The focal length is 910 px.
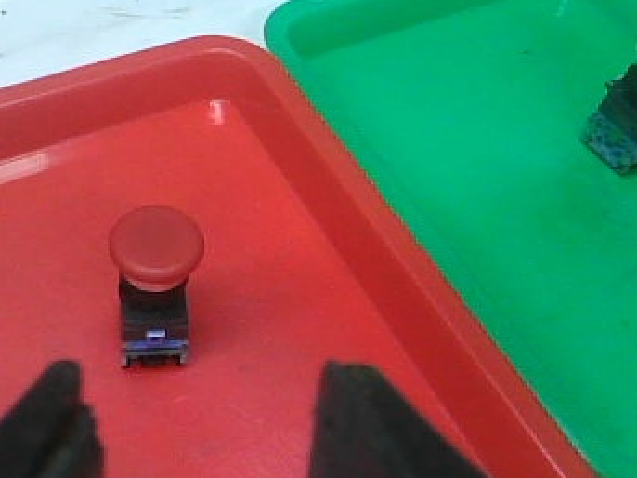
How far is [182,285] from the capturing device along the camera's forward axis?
1.213 ft

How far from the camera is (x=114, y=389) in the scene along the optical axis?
0.395 m

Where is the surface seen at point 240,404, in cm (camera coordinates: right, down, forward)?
(-3.4, 7.3, 40.2)

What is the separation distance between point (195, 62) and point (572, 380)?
0.252 metres

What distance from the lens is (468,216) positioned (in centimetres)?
49.5

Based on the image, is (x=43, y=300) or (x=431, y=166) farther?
(x=431, y=166)

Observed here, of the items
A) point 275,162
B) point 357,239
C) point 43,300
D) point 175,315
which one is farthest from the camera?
point 275,162

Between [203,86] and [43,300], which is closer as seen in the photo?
[43,300]

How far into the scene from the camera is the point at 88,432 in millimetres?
102

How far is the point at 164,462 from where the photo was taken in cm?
38.0

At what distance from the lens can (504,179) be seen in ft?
1.689

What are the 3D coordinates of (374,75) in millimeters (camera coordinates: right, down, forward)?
(33, -98, 552)

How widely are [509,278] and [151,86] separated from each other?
0.213m

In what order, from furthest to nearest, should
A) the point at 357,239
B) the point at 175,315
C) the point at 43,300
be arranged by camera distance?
the point at 357,239 → the point at 43,300 → the point at 175,315

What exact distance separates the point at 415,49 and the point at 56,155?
23.3 centimetres

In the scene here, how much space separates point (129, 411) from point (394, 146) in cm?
21.9

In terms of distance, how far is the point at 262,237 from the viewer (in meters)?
0.461

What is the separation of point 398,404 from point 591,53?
1.746ft

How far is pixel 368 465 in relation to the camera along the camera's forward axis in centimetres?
10.0

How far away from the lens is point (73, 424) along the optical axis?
0.098 metres

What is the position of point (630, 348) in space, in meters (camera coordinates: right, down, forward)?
(0.147, 0.052, 0.458)

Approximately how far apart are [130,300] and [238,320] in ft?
0.221

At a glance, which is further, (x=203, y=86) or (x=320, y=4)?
(x=320, y=4)
